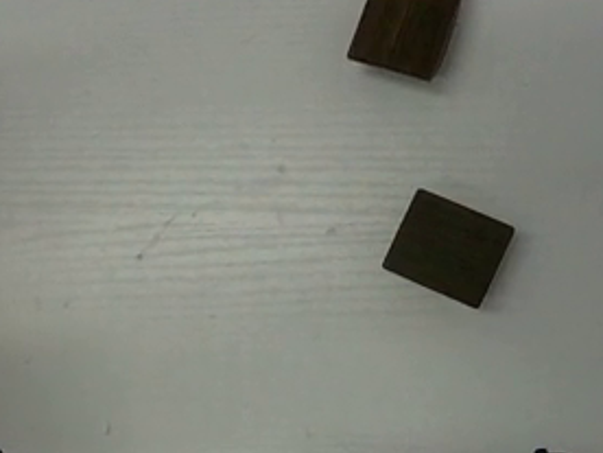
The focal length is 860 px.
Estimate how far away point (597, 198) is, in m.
0.291
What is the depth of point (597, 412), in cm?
29.5
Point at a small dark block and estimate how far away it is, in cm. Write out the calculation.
Location: (446, 248)
Edges: (400, 226), (498, 270)
Size in the image = sqrt((498 - 400)^2 + (270 - 226)^2) = 107 px
Real size ≈ 3.5 cm
Depth = focal length * real size / size in the image = 860 * 3.5 / 107 = 28.1 cm
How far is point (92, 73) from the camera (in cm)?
33.0
